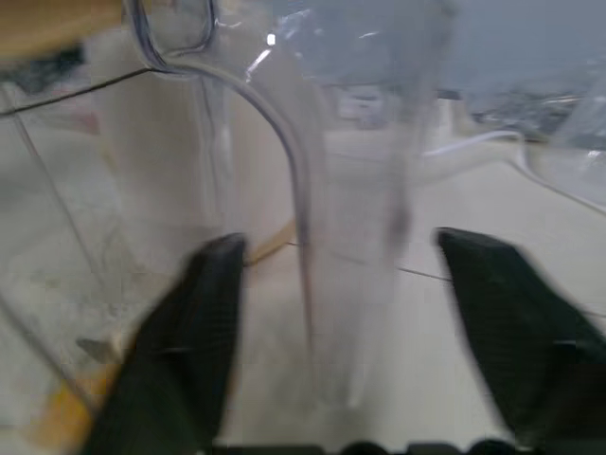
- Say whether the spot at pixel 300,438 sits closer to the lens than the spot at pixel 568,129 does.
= yep
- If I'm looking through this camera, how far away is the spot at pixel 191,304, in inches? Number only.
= 2.7
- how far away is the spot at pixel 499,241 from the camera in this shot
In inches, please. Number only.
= 3.3
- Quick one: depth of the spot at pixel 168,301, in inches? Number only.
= 2.7
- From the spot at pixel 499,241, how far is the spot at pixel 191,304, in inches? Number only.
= 2.7
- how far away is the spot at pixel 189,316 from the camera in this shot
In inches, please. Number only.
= 2.6
